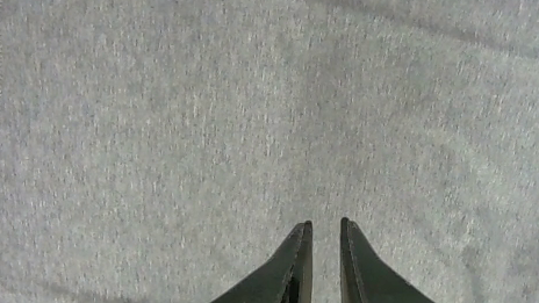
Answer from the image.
Prompt: What is the lateral distance, with direction, from the gripper tips to the cloth at <200, 73>? Reply in plain English.
Response: Best guess: 73 millimetres to the left.

Prompt: 300 millimetres forward along the gripper axis — would that still leave it short of the cloth at <200, 73>?
Response: No.

